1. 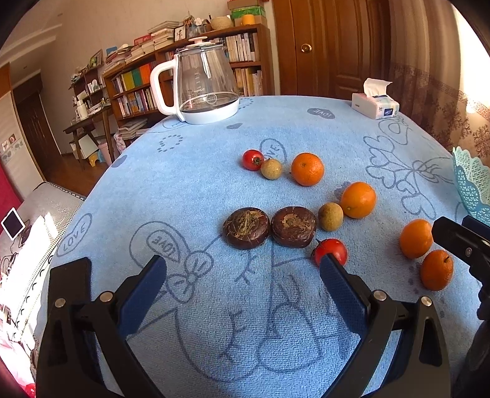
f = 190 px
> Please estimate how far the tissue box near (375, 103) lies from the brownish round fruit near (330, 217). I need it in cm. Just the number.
39.8
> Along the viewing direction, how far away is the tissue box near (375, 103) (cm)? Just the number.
34.9
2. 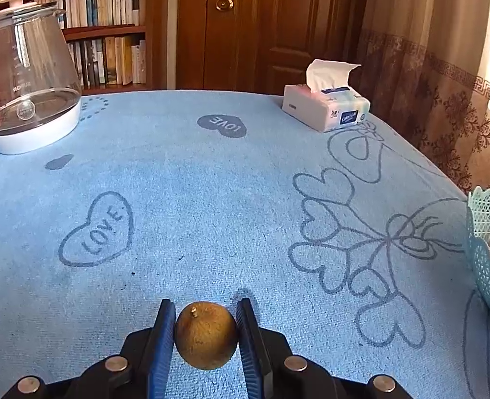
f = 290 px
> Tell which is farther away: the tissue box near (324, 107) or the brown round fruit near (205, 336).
tissue box
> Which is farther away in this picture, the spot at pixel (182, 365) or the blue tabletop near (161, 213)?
blue tabletop near (161, 213)
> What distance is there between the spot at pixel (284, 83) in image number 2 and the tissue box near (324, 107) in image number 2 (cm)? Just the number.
99.6
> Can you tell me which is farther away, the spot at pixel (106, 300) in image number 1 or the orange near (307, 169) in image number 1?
orange near (307, 169) in image number 1
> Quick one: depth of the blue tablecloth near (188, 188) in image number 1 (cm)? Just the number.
23.5
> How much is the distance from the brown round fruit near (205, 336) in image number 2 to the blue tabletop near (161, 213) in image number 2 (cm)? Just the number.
14.8
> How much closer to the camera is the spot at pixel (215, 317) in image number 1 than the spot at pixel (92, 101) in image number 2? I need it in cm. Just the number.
29.8
